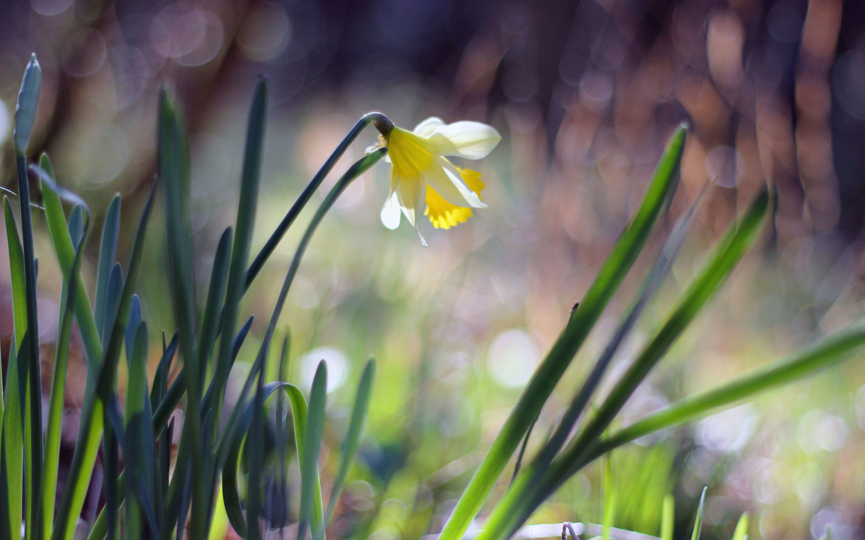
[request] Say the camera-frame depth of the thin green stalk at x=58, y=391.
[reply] The estimated depth of the thin green stalk at x=58, y=391 from the camera is 22.2 cm.
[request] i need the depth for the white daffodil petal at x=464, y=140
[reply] The picture puts the white daffodil petal at x=464, y=140 at a depth of 27.9 cm.
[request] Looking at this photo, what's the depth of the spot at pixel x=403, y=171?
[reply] The estimated depth of the spot at pixel x=403, y=171 from the camera is 28.6 cm.
